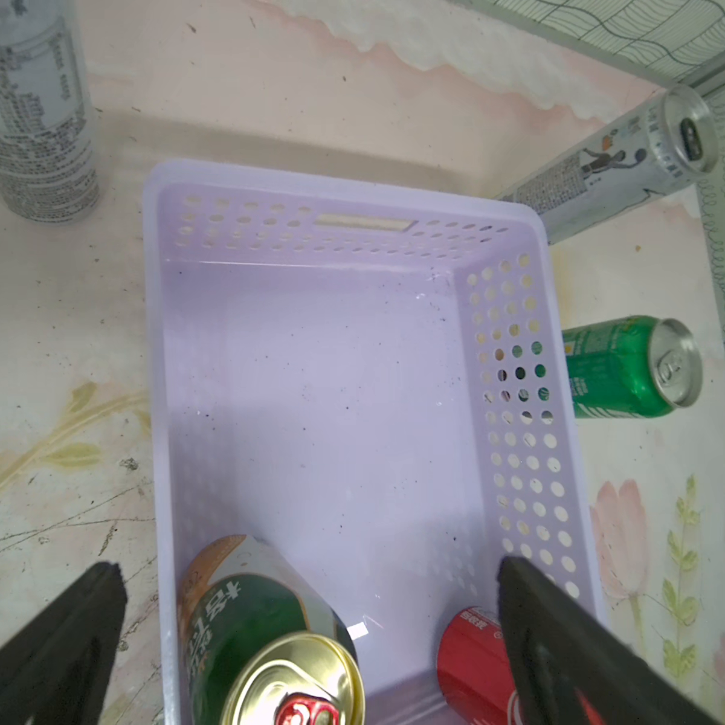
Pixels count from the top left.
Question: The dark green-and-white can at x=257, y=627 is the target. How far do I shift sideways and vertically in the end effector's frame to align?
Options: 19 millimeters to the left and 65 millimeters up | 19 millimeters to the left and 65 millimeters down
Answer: 19 millimeters to the left and 65 millimeters down

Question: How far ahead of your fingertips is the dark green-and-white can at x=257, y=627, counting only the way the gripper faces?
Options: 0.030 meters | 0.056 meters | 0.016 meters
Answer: 0.030 meters

